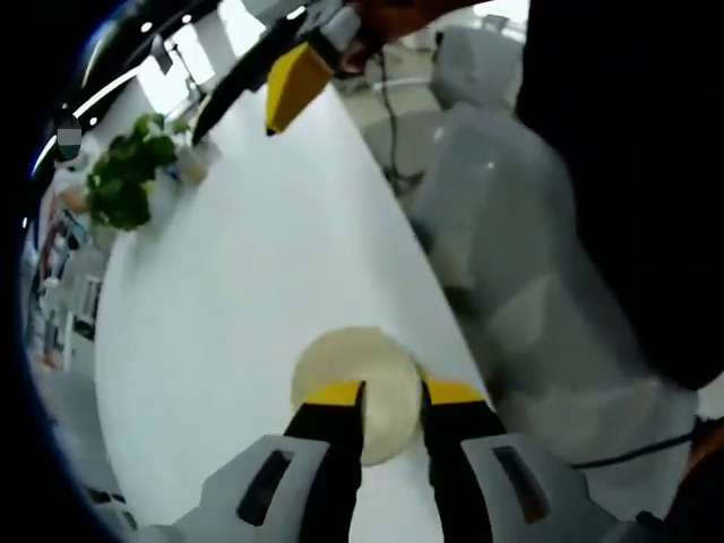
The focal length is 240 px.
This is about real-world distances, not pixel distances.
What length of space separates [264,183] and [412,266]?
32.6 cm

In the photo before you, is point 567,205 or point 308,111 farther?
point 308,111

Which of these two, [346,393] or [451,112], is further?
[451,112]

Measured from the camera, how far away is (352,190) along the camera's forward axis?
1.093ft

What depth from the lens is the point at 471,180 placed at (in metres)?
0.207

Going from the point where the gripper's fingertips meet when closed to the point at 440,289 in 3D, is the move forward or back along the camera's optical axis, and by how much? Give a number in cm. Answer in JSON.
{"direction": "forward", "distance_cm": 13.3}

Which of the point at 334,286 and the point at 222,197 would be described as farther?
the point at 222,197

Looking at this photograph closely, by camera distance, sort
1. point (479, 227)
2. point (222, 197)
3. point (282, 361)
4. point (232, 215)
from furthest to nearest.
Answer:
point (222, 197), point (232, 215), point (282, 361), point (479, 227)

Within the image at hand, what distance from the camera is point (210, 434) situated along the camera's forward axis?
0.210 meters

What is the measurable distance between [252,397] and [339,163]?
1.219 ft

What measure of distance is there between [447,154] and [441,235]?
9.2cm

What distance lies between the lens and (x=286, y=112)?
77 millimetres

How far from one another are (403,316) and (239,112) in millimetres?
1026

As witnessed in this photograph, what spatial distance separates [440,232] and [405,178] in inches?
22.66

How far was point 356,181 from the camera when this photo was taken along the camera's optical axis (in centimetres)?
34.0

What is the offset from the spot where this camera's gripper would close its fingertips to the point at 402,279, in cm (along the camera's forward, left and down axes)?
(14.1, -1.9, -4.9)

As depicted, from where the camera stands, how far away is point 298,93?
0.077 m

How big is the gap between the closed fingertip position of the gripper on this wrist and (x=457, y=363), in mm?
125

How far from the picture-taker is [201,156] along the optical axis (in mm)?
440

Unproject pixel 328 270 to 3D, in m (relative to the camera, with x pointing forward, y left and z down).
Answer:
(0.283, 0.070, -0.009)

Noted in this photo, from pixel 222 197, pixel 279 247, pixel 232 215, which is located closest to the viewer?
pixel 279 247

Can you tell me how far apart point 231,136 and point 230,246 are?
51.5 cm

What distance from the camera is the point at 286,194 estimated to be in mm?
356

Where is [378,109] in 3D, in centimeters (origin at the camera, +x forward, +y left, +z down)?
(142.2, 6.2, -121.6)

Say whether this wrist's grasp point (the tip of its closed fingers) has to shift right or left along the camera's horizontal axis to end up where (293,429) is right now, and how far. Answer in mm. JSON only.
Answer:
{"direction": "left", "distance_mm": 30}

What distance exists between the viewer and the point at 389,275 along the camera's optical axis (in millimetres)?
269

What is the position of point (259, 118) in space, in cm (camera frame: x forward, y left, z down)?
(55.8, 40.4, -50.8)
